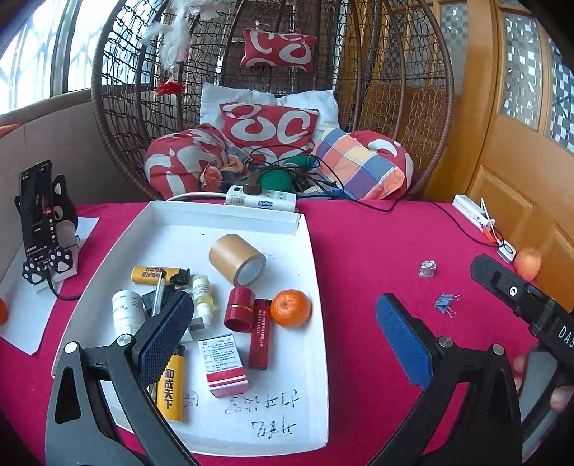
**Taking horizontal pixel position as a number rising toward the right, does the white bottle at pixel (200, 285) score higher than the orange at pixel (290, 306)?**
No

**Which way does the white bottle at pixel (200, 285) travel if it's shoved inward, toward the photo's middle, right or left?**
Right

